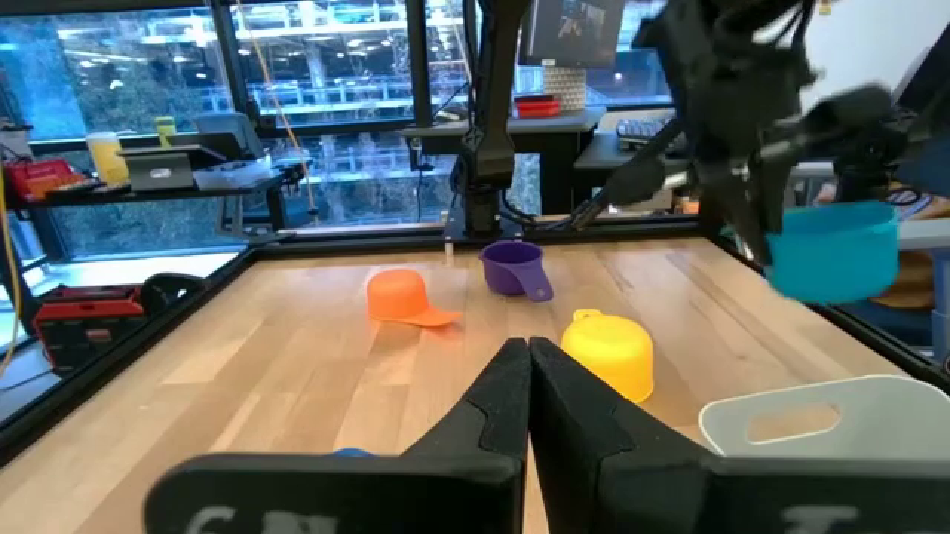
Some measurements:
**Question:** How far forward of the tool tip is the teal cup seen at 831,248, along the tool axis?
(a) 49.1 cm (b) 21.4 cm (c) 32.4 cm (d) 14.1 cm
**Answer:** (b)

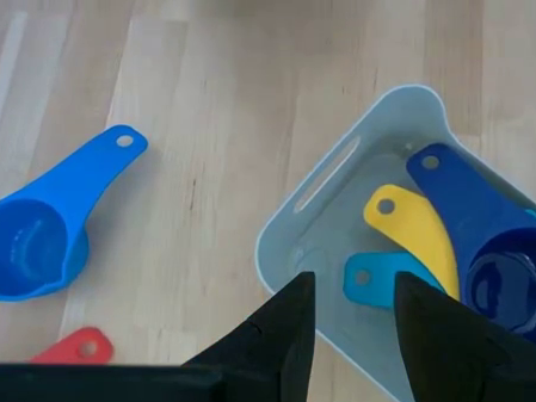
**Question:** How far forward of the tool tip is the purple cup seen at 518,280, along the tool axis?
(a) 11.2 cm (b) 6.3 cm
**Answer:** (a)

